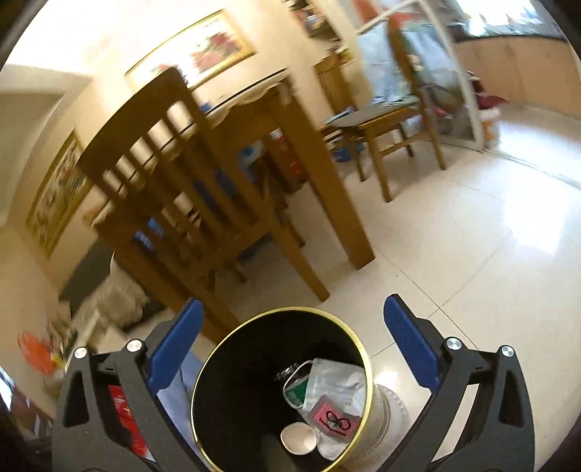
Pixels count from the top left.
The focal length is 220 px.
Would you say the red card at 336,421 lies more than 170mm from where the camera is?
Answer:
yes
What depth would a depth sensor at the camera report for the face mask at 334,381, in mm? Digits only.
Answer:
270
Find the distance between the surface at 273,146 and the camera. Use mm. Digits only.
Answer:
1759
